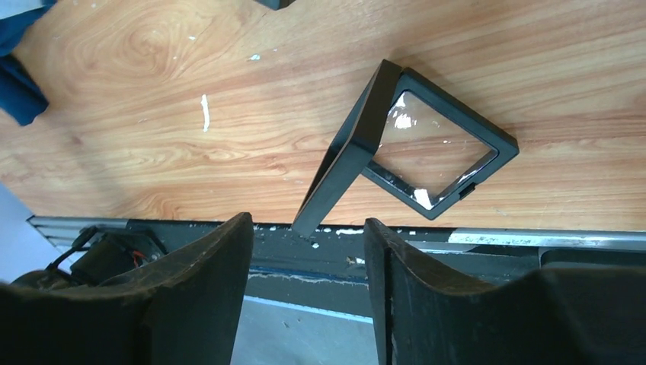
### Looking at this photo, what's the depth of the open black frame box at (415, 148)?
roughly 0.190m

### Guess how far point (439, 251) is from the lens.
roughly 0.233m

### Identify the one closer to the camera: point (117, 150) or point (385, 254).
point (385, 254)

### distance from the open black frame box at (415, 148) to point (526, 17)?
roughly 0.081m

### Of the two, point (311, 47) and point (526, 17), which one is farther back?
point (311, 47)

### Estimate how far from the lens point (519, 78) is.
roughly 0.146m

### How far back from the lens is point (281, 163)?
roughly 0.243m

### need distance point (281, 163) to point (385, 254)
roughly 0.160m

